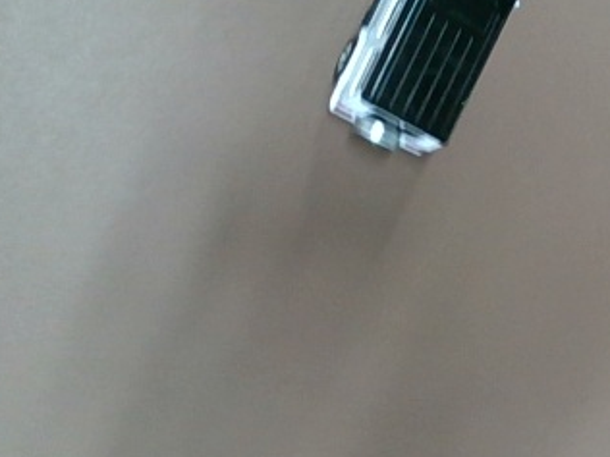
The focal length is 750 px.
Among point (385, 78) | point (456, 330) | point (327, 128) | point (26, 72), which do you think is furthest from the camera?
point (456, 330)

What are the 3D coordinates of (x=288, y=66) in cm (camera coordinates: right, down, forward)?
(-0.6, -7.0, 33.4)

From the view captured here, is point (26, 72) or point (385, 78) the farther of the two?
point (26, 72)

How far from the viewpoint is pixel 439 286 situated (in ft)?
1.201

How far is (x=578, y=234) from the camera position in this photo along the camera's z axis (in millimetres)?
374

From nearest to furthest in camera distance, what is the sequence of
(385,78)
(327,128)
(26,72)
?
(385,78), (26,72), (327,128)

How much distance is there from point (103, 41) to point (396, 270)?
162 millimetres

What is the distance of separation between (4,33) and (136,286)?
0.369 feet

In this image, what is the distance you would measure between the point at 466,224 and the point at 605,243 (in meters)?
0.081

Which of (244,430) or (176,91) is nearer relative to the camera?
(176,91)

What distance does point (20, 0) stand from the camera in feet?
1.030

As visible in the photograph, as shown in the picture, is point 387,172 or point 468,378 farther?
point 468,378

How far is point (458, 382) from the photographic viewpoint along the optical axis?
377 mm

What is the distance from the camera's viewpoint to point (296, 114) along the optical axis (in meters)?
0.338

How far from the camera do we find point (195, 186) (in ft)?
1.108

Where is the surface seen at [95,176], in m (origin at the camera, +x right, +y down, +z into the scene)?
(-0.085, -0.021, 0.330)

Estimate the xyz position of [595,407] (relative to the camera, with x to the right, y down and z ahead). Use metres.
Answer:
(0.162, 0.100, 0.394)

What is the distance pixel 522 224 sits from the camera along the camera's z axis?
36.8 cm

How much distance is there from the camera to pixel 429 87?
0.271 meters

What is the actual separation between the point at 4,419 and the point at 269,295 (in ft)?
0.406

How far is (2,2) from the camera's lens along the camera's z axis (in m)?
0.313

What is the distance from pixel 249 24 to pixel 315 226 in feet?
0.304

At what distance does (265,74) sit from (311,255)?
8.4cm
